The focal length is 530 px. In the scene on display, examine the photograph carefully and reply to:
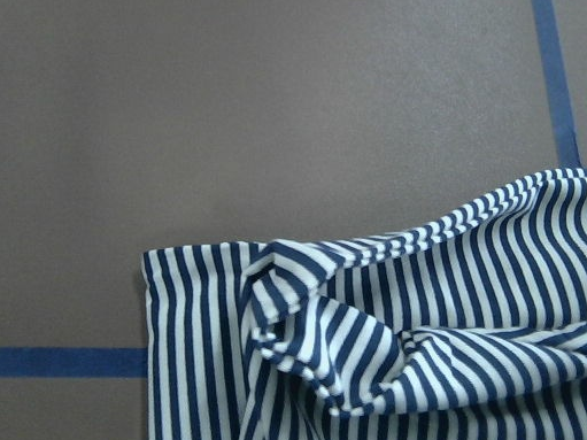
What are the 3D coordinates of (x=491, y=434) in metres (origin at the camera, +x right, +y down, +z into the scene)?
(0.066, 0.072, 0.180)

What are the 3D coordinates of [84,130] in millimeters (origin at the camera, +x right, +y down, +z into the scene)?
(-82, -35, 210)

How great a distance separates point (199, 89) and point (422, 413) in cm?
14.8

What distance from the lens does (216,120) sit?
0.214 metres

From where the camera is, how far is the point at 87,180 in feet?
0.671

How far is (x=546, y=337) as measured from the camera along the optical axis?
0.191 metres

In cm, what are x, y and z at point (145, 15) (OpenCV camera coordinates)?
(-6.3, -8.7, 22.4)

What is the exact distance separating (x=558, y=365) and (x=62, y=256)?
180 mm

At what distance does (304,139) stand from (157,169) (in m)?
0.059

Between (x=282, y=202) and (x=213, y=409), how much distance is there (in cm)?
7.8

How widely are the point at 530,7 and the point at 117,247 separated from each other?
0.678ft

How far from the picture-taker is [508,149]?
22.0 centimetres

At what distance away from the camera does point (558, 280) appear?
0.198 meters

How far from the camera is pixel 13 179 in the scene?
7.98 inches

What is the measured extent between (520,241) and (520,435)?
0.069 m

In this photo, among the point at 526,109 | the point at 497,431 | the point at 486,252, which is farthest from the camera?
the point at 526,109

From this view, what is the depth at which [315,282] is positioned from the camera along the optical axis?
0.185 metres

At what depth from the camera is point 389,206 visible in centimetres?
21.0

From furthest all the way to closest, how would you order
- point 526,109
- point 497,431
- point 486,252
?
point 526,109 > point 486,252 > point 497,431

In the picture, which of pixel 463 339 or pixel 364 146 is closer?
pixel 463 339

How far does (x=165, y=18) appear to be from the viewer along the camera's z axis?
22.5 cm

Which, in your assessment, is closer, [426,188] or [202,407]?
[202,407]

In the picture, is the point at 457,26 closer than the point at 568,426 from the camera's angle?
No
